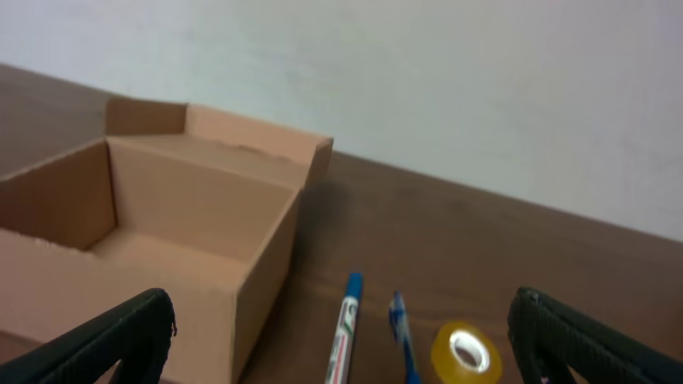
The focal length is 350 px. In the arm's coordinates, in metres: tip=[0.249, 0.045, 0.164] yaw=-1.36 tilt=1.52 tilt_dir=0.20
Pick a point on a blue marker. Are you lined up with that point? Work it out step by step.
Blue marker: pixel (344, 331)
Going straight down, the gripper lands: below the image
Gap right in the image ≈ 0.029 m
Gap up in the image ≈ 0.131 m
Image right, in the arm's axes = (cos(yaw), sin(yaw)) = (cos(-1.36), sin(-1.36)) = (0.209, -0.978)
Image up, in the arm's axes = (-sin(yaw), cos(yaw)) = (0.978, 0.209)
Move = gap right * image right + gap up * image up = 0.029 * (0.209, -0.978) + 0.131 * (0.978, 0.209) = (0.134, -0.001) m
Goal = tip + move = (0.249, 0.045) + (0.134, -0.001) = (0.383, 0.044) m
Length of the move = sqrt(0.134^2 + (-0.001)^2) = 0.134 m
Lined up (within 0.02 m)? 0.134 >= 0.02, so no
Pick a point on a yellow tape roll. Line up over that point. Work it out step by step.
Yellow tape roll: pixel (465, 352)
Going straight down, the gripper lands: below the image
Gap right in the image ≈ 0.136 m
Gap up in the image ≈ 0.130 m
Image right, in the arm's axes = (cos(yaw), sin(yaw)) = (cos(-1.36), sin(-1.36)) = (0.209, -0.978)
Image up, in the arm's axes = (-sin(yaw), cos(yaw)) = (0.978, 0.209)
Move = gap right * image right + gap up * image up = 0.136 * (0.209, -0.978) + 0.130 * (0.978, 0.209) = (0.156, -0.106) m
Goal = tip + move = (0.249, 0.045) + (0.156, -0.106) = (0.405, -0.061) m
Length of the move = sqrt(0.156^2 + (-0.106)^2) = 0.189 m
Lined up already (within 0.02 m)? 0.189 >= 0.02, so no
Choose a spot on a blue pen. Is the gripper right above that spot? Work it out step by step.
Blue pen: pixel (402, 331)
Going straight down, the gripper lands: below the image
Gap right in the image ≈ 0.082 m
Gap up in the image ≈ 0.142 m
Image right, in the arm's axes = (cos(yaw), sin(yaw)) = (cos(-1.36), sin(-1.36)) = (0.209, -0.978)
Image up, in the arm's axes = (-sin(yaw), cos(yaw)) = (0.978, 0.209)
Move = gap right * image right + gap up * image up = 0.082 * (0.209, -0.978) + 0.142 * (0.978, 0.209) = (0.156, -0.051) m
Goal = tip + move = (0.249, 0.045) + (0.156, -0.051) = (0.405, -0.006) m
Length of the move = sqrt(0.156^2 + (-0.051)^2) = 0.164 m
Lined up (within 0.02 m)? 0.164 >= 0.02, so no
